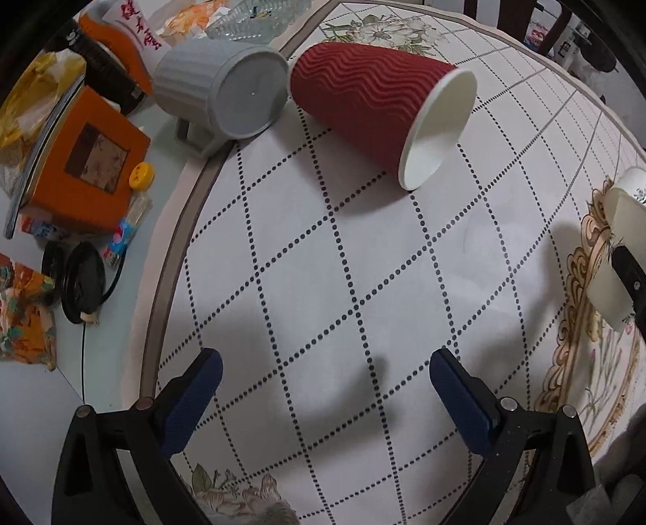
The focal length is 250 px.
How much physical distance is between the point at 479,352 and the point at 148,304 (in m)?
0.26

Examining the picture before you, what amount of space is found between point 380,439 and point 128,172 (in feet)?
1.07

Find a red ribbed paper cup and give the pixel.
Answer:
(363, 95)

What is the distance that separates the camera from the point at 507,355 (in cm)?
13.4

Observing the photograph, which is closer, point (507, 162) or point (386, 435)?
point (386, 435)

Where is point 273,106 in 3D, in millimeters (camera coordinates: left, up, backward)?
(40, 126, -173)

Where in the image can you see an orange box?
(84, 178)

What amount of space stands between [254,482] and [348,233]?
0.20 m

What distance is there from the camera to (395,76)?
0.312ft

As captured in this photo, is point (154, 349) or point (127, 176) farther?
point (127, 176)

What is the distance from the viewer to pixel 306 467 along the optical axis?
136mm

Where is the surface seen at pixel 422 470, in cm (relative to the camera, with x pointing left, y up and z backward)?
(-7.2, -14.7, -12.5)

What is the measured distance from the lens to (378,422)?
0.14 metres

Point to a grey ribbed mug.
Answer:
(215, 92)

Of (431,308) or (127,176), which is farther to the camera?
(127,176)

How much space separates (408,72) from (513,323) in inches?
6.65

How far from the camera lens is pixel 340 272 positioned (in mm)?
159

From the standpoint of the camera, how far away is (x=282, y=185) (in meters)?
0.18

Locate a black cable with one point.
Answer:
[82,285]

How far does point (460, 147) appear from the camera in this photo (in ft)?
0.54

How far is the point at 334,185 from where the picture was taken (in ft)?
0.56
